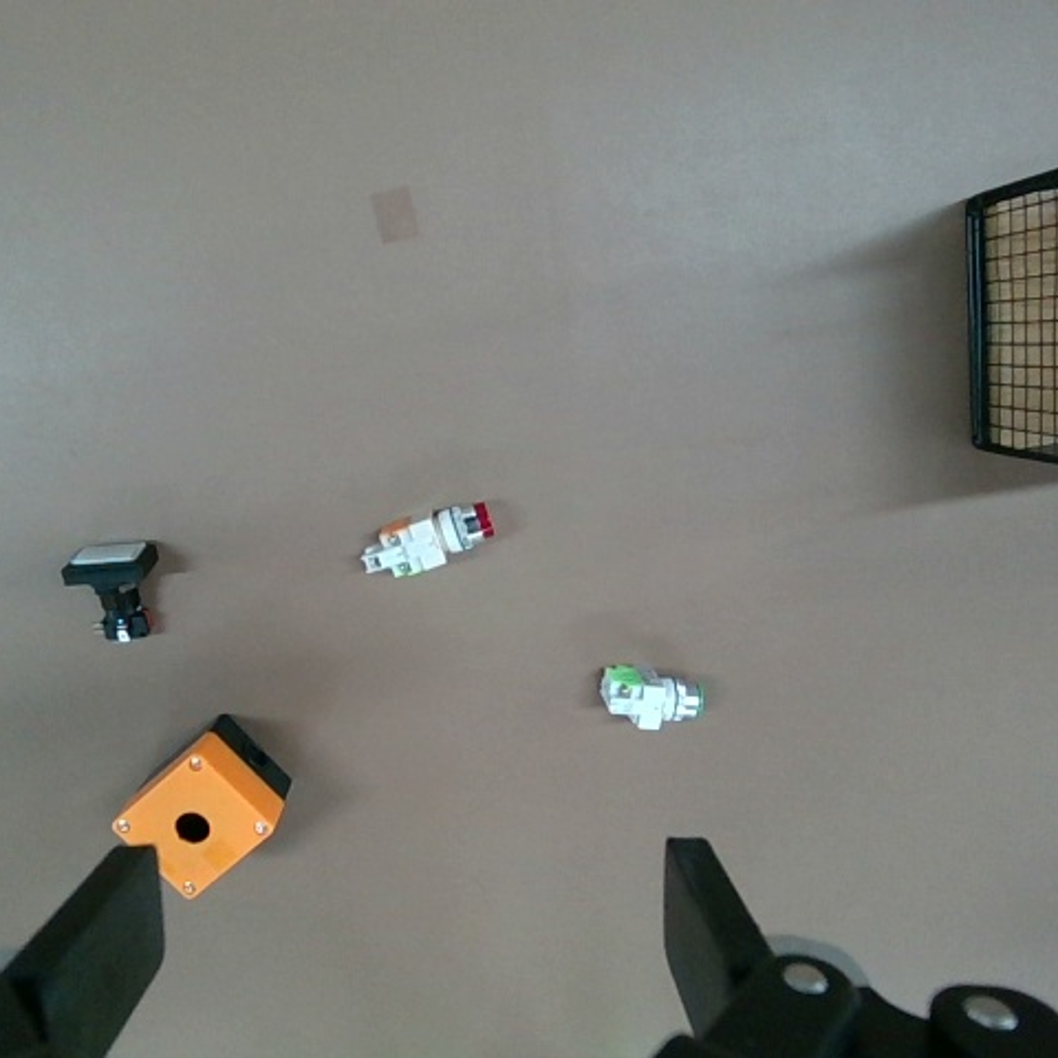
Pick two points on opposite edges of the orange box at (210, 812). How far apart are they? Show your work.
True size ≈ 7.5 cm
Edges: (165, 767), (249, 851)
Apparent size = √((249 - 165)² + (851 - 767)²) = 119 px
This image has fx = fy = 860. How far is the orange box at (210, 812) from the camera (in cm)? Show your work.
Distance from the camera = focal length · true size / apparent size = 860 · 7.5 / 119 = 54.2 cm
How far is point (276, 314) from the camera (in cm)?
52.6
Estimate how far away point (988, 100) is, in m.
0.506
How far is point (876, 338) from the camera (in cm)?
53.6
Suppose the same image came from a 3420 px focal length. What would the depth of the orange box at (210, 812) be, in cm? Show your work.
Distance from the camera = focal length · true size / apparent size = 3420 · 7.5 / 119 = 215.5 cm
